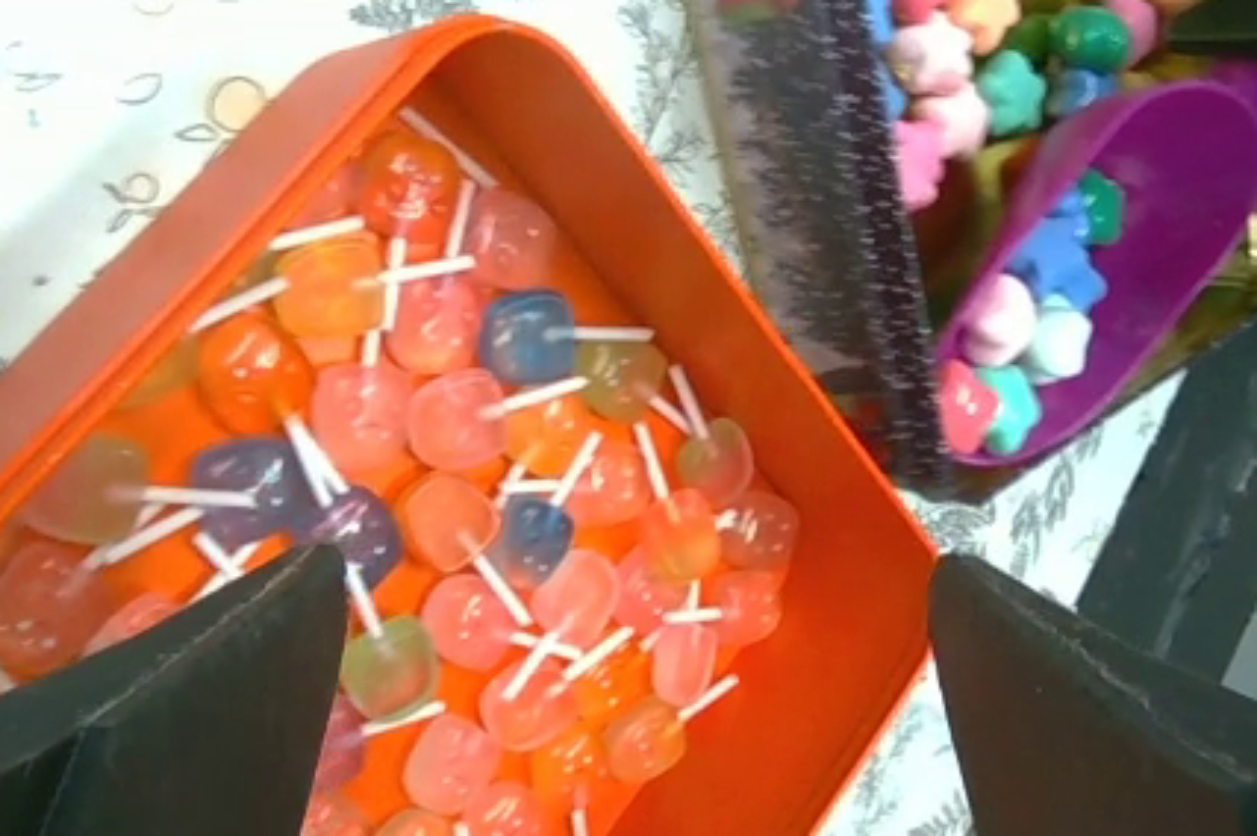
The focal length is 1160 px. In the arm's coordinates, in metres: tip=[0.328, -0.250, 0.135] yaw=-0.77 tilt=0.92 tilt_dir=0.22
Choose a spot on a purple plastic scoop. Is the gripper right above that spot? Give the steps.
Purple plastic scoop: at (1187, 145)
Spot straight below the gripper: (332, 458)
Error right in the image ≈ 0.219 m
Error up in the image ≈ 0.072 m
Image right, in the arm's axes = (cos(yaw), sin(yaw)) = (cos(-0.77), sin(-0.77)) = (0.718, -0.696)
Image up, in the arm's axes = (-sin(yaw), cos(yaw)) = (0.696, 0.718)
Move = error right × image right + error up × image up = 0.219 × (0.718, -0.696) + 0.072 × (0.696, 0.718) = (0.207, -0.101) m
Goal = tip + move = (0.328, -0.250) + (0.207, -0.101) = (0.535, -0.351) m
Distance to move = √(0.207² + (-0.101)²) = 0.230 m
Lined up (within 0.02 m)? 0.230 ≥ 0.02, so no
